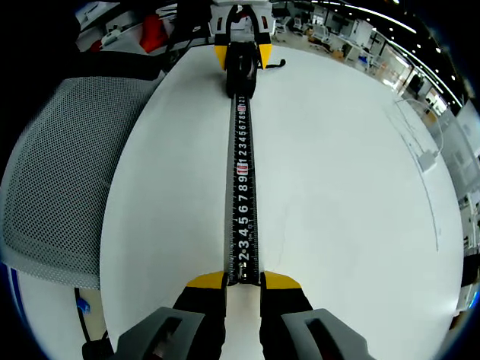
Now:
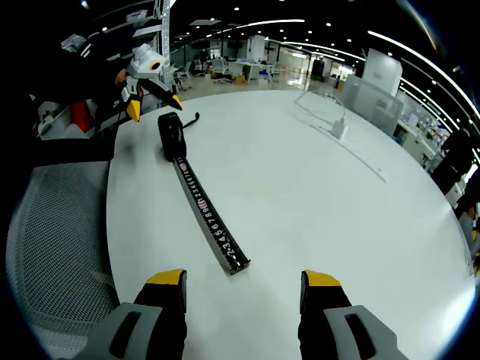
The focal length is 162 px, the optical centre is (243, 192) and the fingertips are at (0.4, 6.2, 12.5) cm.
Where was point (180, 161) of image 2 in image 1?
[241, 101]
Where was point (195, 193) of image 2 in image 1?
[241, 149]
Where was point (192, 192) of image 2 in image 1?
[237, 145]
